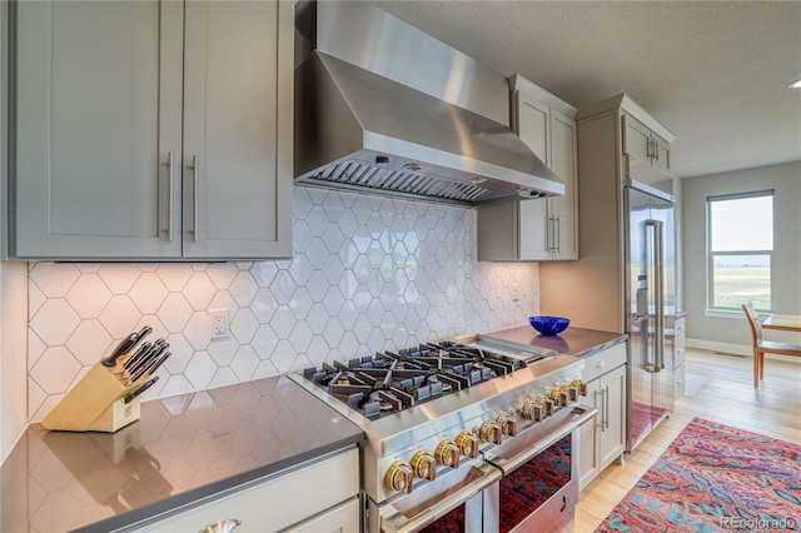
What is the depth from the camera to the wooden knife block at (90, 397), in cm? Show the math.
Edges: (45, 415), (140, 415)
Physical size parallel to the image plane ≈ 27.4 cm
Apparent size = 140 - 45 = 95 px
Focal length ≈ 370 px
Distance = focal length · physical size / apparent size = 370 · 27.4 / 95 = 106.7 cm
